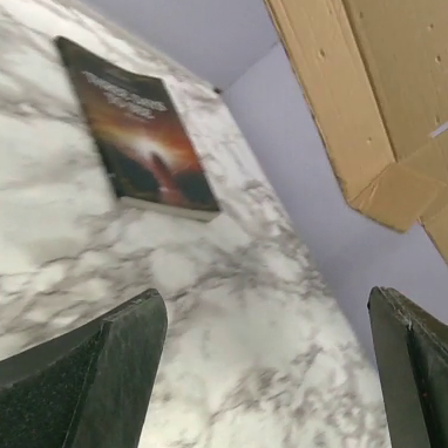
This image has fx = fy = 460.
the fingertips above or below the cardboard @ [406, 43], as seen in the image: below
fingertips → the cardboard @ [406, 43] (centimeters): 18.6
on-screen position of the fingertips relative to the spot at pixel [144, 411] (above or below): above
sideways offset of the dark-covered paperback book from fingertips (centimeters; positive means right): -13.7
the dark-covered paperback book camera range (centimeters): 48.7
